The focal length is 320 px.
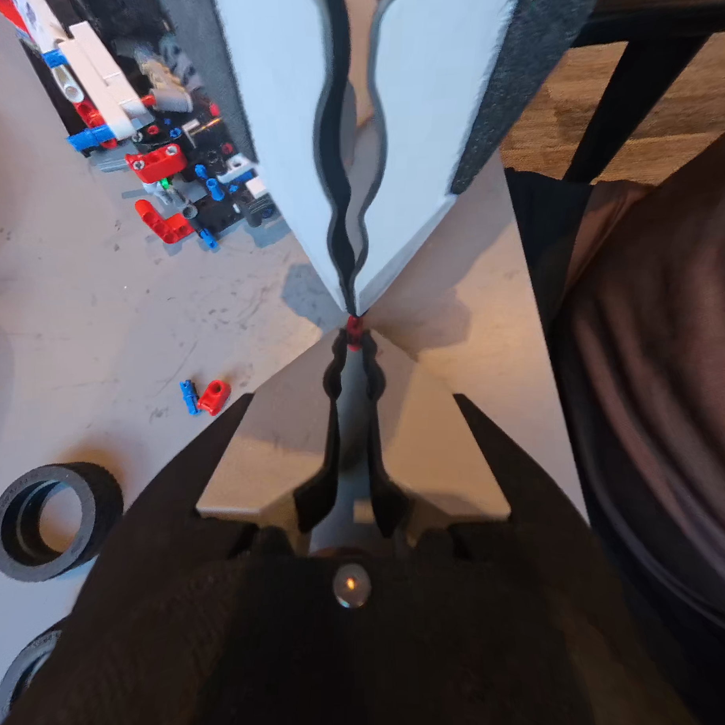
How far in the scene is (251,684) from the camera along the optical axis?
0.132 feet

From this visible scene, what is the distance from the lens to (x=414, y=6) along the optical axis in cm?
6.1

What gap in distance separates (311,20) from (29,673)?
0.677 feet

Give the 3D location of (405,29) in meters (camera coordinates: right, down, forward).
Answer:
(0.008, -0.066, 0.063)

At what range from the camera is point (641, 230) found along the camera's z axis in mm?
195

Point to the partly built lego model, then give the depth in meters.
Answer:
[174,156], 0.146 meters

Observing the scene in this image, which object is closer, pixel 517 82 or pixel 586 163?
pixel 517 82

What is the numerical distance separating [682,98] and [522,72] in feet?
5.279

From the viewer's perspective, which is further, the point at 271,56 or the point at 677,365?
the point at 677,365

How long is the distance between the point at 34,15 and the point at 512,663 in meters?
0.278

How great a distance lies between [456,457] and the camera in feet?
0.249

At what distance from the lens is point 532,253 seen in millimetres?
261

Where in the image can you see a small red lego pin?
(354, 333)

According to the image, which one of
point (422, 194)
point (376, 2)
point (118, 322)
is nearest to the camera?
point (422, 194)

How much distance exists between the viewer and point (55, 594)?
0.127 metres

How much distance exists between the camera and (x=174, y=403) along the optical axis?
14.7cm

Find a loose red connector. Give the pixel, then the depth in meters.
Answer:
(214, 396), 0.140 meters

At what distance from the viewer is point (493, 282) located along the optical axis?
0.532 feet

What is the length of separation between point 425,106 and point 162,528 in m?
0.104

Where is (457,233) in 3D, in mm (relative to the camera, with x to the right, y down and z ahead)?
(49, -68, 169)
